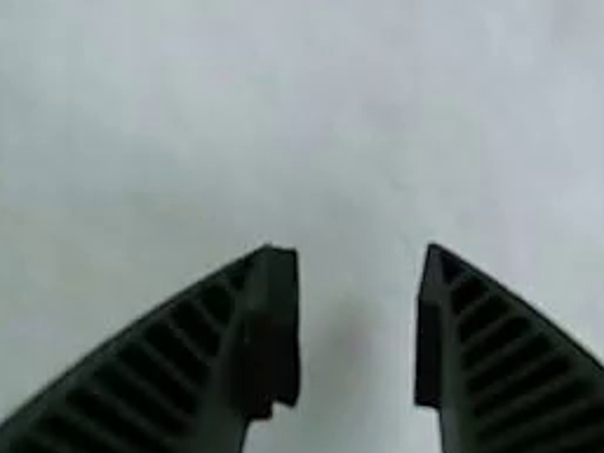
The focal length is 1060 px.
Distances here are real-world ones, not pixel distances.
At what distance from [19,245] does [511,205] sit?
7.0cm

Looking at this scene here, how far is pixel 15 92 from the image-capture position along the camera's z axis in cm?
15.4

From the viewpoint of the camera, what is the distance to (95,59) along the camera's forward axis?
15.2cm

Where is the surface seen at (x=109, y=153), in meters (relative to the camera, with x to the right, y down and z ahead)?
(-0.027, -0.010, 0.152)

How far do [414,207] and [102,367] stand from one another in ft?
0.177

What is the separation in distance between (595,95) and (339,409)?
2.16 inches

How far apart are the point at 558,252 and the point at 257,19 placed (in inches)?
2.05

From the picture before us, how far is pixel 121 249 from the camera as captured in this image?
152mm

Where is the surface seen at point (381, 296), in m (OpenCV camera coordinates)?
(0.011, 0.010, 0.146)

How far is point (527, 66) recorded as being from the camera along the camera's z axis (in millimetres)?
140

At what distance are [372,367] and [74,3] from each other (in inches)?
2.62

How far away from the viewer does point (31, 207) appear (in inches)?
6.08

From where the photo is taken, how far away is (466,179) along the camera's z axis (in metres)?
0.143

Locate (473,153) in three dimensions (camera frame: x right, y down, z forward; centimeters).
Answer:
(2.3, -1.0, 14.3)

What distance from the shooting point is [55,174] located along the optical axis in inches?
6.05

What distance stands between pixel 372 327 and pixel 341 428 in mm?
14

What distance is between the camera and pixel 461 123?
0.143m

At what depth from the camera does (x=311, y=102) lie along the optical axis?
0.477 feet
